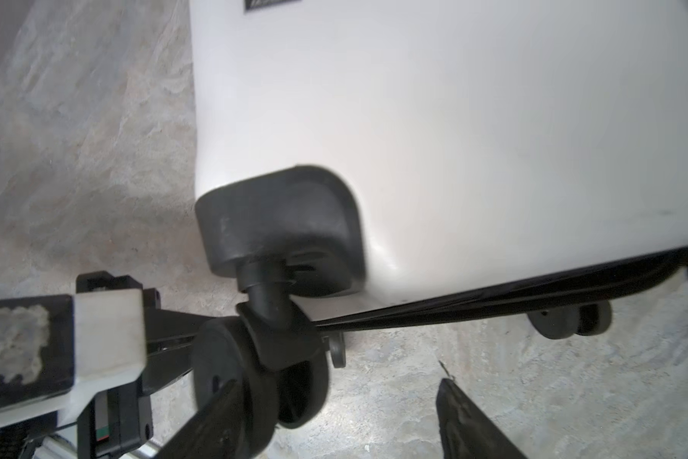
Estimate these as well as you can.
Which would a vertical shutter slit moving right-to-left across the frame expose first, the caster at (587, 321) or the black wheel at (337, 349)? Answer: The caster
Which way should the caster be pushed to move it toward the middle of the photo, right or left? Answer: Left
